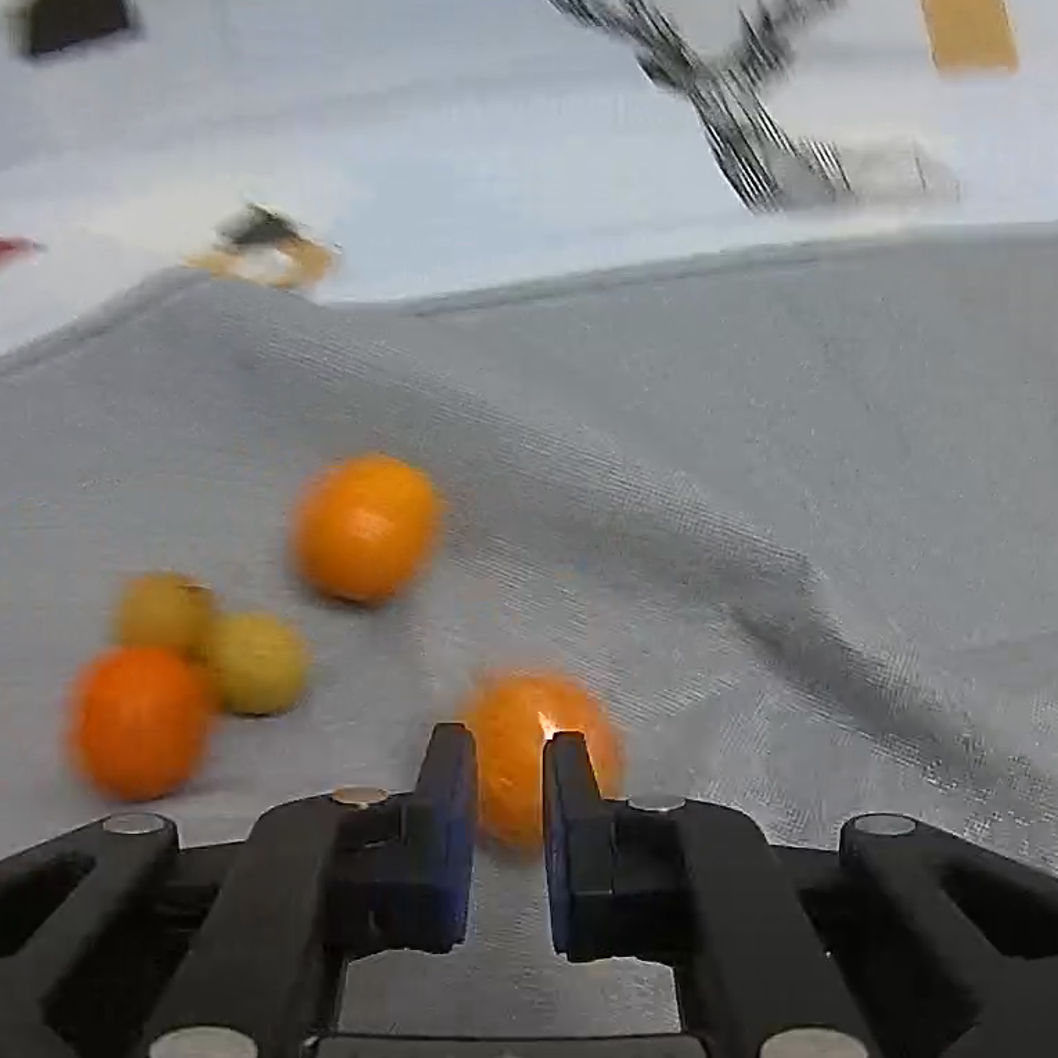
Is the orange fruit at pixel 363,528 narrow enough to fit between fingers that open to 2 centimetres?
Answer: no
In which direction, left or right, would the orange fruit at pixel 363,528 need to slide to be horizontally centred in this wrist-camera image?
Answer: right
